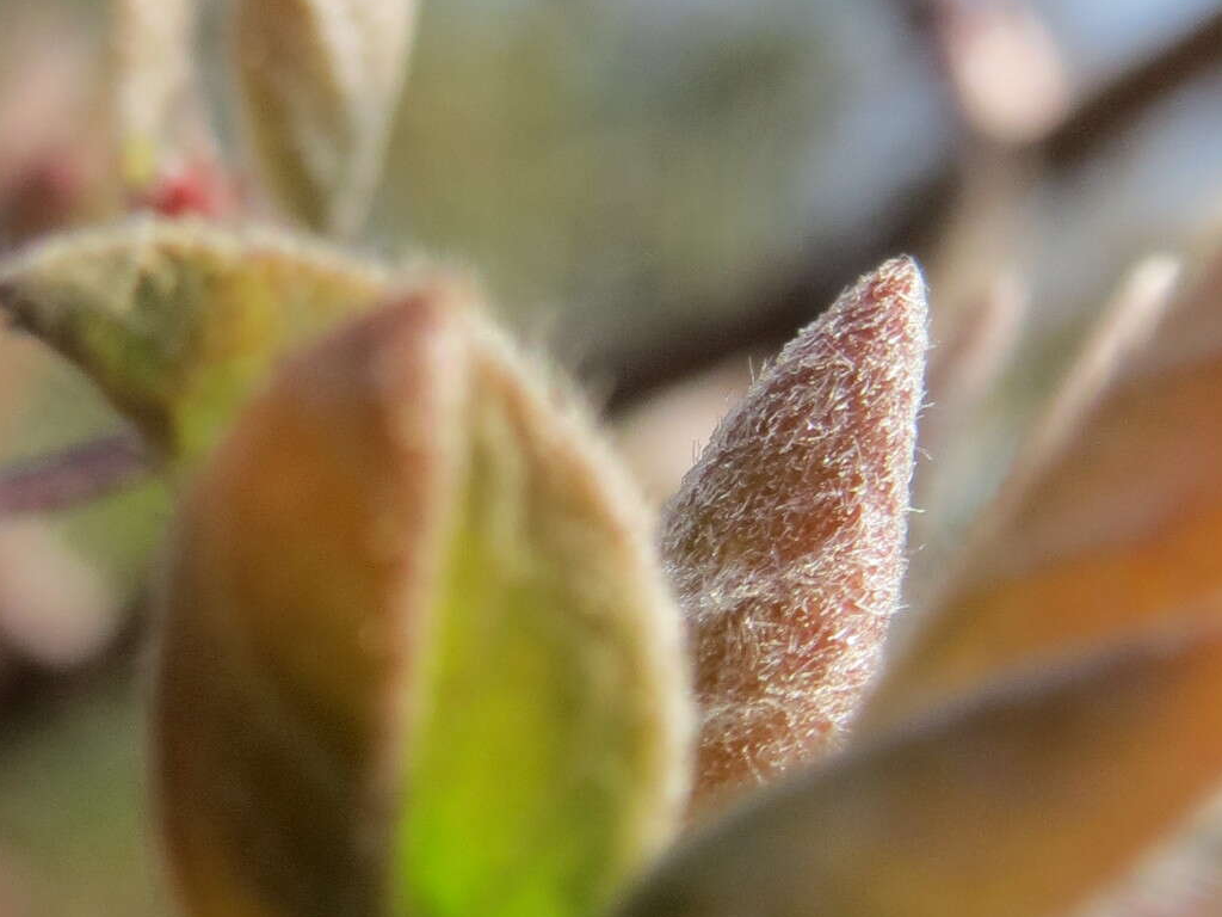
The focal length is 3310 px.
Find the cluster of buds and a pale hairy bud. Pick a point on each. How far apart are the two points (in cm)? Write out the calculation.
Cluster of buds: at (674, 725), depth: about 4.9 cm
Pale hairy bud: at (800, 534), depth: about 6.2 cm
Difference in the image plane: about 0.4 cm
Depth difference = 6.2 - 4.9 = 1.3 cm
Distance = sqrt(difference in the image plane^2 + depth difference^2) = sqrt(0.4^2 + 1.3^2) = 1.4 cm
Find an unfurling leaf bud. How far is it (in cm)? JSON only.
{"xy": [322, 794], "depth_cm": 4.7}
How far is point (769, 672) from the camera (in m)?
0.061
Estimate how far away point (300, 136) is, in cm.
7.8
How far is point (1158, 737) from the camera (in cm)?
4.5
